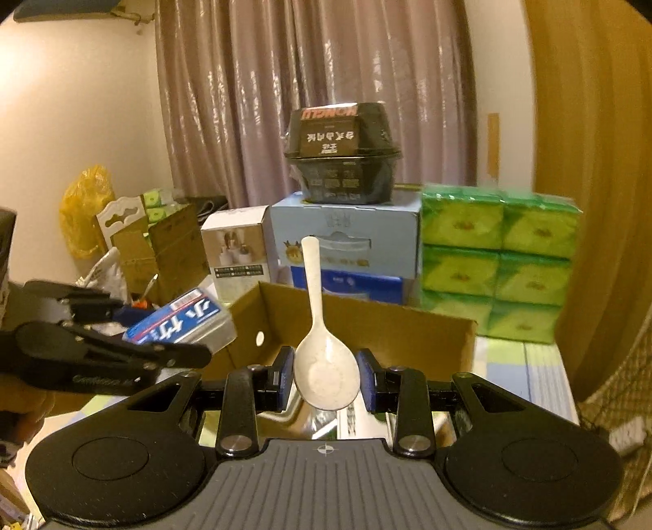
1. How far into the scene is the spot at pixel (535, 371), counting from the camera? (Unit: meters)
0.415 meters.
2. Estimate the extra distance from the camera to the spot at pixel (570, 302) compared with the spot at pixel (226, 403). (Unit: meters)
0.553 meters.
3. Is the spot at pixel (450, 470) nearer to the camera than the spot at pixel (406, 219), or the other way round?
The spot at pixel (450, 470).
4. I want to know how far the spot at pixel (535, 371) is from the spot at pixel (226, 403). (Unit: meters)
0.534 meters.
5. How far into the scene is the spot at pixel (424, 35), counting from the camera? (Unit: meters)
1.044 meters.
